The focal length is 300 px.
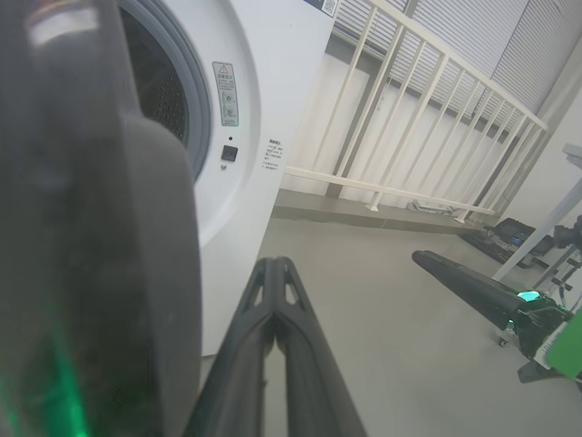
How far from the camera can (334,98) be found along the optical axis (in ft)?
4.40

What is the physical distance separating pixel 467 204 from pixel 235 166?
1961 millimetres

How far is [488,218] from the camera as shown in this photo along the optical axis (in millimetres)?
2146

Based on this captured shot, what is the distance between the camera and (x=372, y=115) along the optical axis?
4.557 ft

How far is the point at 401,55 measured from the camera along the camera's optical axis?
50.11 inches

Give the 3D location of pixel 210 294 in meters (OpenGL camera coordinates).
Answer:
(-0.145, -0.134, -0.531)

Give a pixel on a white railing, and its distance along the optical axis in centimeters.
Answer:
(409,122), 147.2 centimeters

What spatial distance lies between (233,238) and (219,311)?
6.42 inches

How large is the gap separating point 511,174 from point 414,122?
3.443ft

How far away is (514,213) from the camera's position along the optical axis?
6.939ft

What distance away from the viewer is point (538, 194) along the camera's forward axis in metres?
2.00

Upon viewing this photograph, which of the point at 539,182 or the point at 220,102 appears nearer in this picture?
the point at 220,102

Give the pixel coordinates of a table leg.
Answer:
[546, 226]

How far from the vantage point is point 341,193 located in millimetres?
1713

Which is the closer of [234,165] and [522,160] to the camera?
[234,165]

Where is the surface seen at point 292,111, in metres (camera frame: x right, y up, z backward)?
(0.001, 0.155, -0.435)

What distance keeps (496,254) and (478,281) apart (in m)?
1.88

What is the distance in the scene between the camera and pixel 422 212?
6.227 ft

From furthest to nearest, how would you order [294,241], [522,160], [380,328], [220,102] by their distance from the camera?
[522,160]
[294,241]
[380,328]
[220,102]
